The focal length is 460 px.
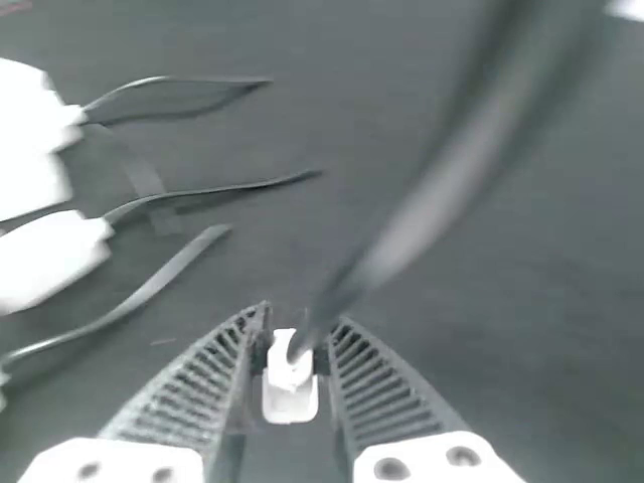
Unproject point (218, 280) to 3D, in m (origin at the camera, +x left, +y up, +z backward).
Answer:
(0.050, -0.023, -0.233)

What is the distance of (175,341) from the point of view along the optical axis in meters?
0.22

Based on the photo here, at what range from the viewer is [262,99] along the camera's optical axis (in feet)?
0.94

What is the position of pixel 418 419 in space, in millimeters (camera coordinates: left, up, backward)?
(-19, -34, -84)

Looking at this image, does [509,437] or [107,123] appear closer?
[509,437]

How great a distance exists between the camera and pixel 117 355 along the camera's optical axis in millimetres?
215

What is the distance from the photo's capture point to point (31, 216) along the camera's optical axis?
244mm

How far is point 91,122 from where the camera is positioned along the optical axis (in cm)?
27.2

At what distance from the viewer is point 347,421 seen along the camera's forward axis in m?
0.08

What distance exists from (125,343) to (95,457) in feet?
0.51

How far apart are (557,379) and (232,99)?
0.776 ft

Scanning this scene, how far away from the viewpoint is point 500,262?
246 mm

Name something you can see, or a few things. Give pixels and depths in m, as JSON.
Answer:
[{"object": "small white plug", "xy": [289, 391], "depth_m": 0.119}]

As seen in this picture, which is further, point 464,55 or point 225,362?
point 464,55

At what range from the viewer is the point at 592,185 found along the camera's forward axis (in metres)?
0.27

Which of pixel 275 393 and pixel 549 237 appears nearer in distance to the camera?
pixel 275 393

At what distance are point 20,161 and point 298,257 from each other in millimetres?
151

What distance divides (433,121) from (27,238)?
0.760 feet
